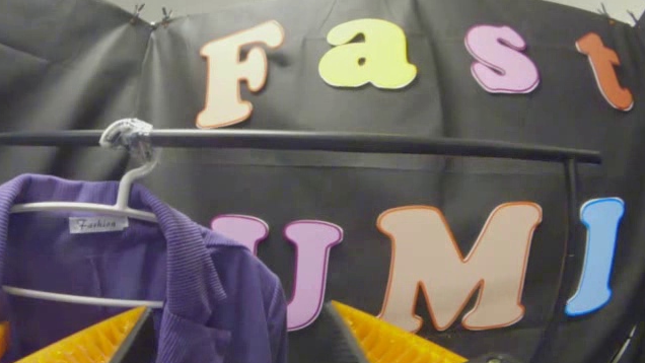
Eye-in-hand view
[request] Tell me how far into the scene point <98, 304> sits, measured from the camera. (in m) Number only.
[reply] 0.200
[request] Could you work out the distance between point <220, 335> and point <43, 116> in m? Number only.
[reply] 0.755
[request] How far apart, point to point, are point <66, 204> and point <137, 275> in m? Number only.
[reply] 0.095
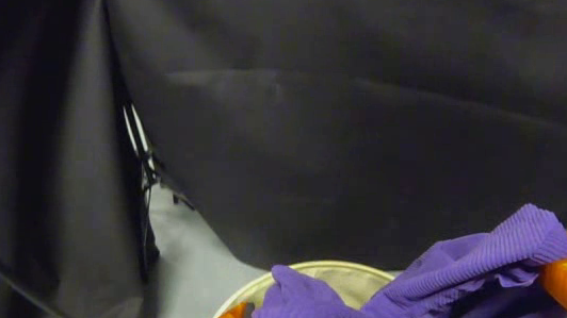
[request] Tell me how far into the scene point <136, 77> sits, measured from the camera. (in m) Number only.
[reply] 0.643
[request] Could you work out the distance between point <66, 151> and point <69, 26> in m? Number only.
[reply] 0.268
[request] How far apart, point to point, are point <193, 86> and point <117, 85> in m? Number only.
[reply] 0.179
